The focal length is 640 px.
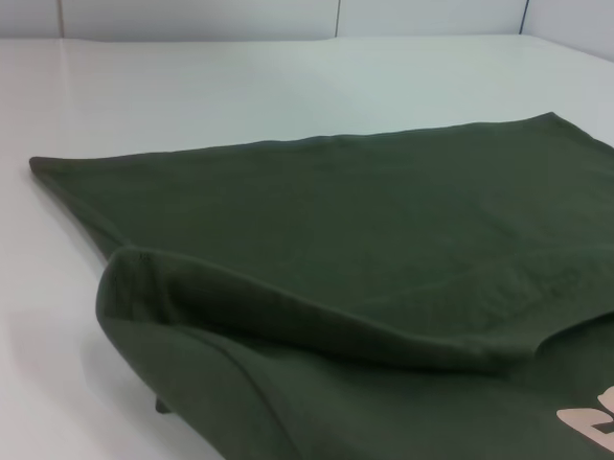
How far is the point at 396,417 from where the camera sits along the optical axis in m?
0.273

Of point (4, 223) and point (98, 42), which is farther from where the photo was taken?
point (98, 42)

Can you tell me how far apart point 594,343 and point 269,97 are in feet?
1.449

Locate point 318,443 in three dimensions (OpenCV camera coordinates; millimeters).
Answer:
(4, 82, 242)

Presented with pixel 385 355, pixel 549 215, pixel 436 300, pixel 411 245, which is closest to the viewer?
pixel 385 355

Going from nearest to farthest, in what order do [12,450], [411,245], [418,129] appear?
1. [12,450]
2. [411,245]
3. [418,129]

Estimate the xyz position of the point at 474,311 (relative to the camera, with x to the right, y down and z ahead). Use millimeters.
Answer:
(94, 46, 359)

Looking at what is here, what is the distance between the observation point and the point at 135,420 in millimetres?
267

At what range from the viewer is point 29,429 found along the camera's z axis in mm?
258

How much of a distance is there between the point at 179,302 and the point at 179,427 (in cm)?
5.4

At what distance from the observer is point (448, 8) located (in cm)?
105.1

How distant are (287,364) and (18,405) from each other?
114mm

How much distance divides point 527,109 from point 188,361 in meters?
0.599

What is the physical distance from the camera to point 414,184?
0.513m

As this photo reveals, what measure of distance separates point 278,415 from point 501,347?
12.8 cm

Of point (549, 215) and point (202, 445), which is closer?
point (202, 445)

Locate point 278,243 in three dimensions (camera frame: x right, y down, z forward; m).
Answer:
(-0.018, 0.008, 0.409)

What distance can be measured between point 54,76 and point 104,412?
1.652ft

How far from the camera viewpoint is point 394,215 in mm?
460

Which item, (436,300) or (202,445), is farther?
(436,300)

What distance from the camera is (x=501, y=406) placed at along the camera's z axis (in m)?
0.290

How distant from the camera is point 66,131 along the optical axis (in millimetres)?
549

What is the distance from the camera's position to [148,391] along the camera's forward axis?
0.283m
